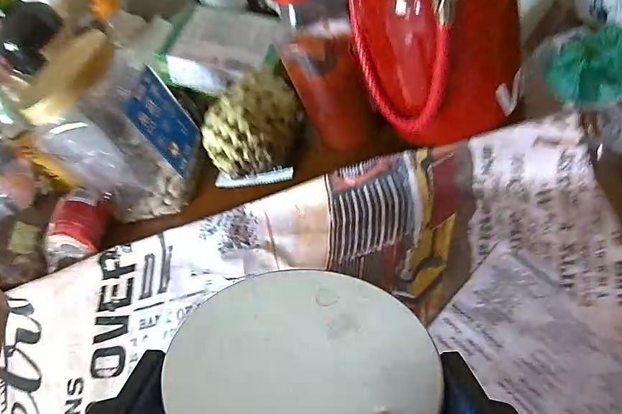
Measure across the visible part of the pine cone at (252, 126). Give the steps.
Actual span ≈ 7.2 cm
Endpoints: (220, 98), (288, 157)
Apparent span = √((288 - 220)² + (157 - 98)²) = 90 px
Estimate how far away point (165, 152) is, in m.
0.35
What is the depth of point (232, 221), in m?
0.35
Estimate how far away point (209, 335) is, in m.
0.11
